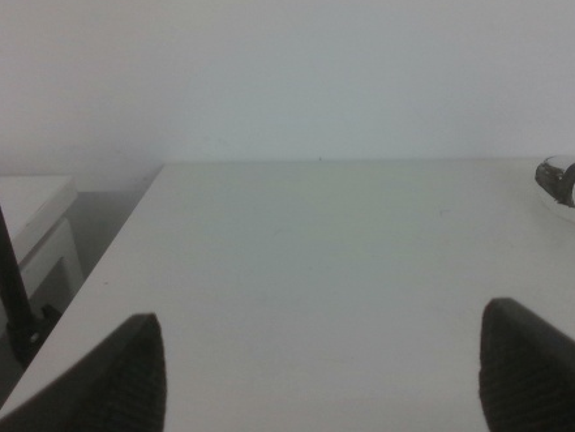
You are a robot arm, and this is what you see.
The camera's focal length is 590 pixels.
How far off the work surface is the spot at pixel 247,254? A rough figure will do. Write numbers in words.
zero centimetres
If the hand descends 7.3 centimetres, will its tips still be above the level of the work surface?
yes
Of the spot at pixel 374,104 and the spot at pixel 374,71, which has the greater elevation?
the spot at pixel 374,71
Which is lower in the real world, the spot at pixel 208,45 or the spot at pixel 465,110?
the spot at pixel 465,110
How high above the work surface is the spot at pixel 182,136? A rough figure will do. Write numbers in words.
three centimetres
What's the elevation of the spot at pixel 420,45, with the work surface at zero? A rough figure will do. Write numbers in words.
twelve centimetres
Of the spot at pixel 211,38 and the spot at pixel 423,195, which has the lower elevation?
the spot at pixel 423,195
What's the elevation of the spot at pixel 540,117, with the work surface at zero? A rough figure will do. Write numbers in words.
five centimetres
